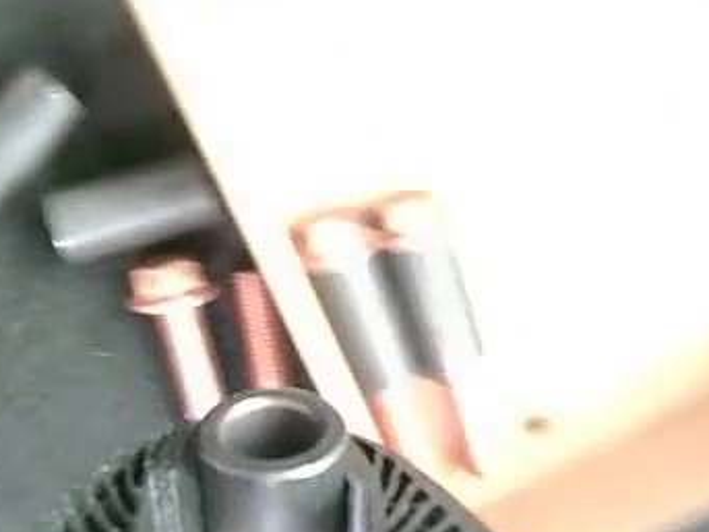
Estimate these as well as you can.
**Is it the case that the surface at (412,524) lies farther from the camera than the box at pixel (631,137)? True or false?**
false

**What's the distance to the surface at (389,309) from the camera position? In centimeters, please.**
23.8 centimetres

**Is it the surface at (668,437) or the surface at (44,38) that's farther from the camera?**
the surface at (668,437)

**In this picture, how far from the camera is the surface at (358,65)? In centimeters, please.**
23.6 centimetres

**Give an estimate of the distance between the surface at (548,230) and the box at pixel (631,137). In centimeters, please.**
3.3 centimetres

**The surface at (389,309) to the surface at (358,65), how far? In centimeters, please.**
6.1 centimetres

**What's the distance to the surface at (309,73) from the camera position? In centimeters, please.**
23.3 centimetres

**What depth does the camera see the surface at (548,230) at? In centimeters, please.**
25.9 centimetres

